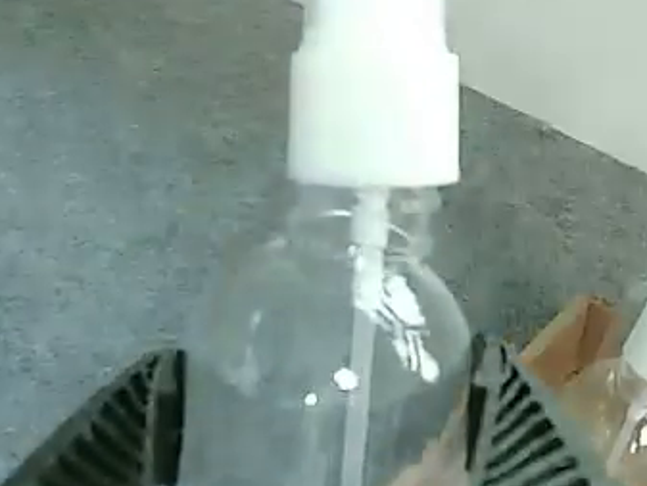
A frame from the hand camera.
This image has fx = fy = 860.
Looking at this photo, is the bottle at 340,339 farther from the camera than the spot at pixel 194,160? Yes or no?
No

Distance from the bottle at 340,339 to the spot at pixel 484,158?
36.7 centimeters

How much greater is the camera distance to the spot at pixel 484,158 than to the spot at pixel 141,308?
9.1 centimeters

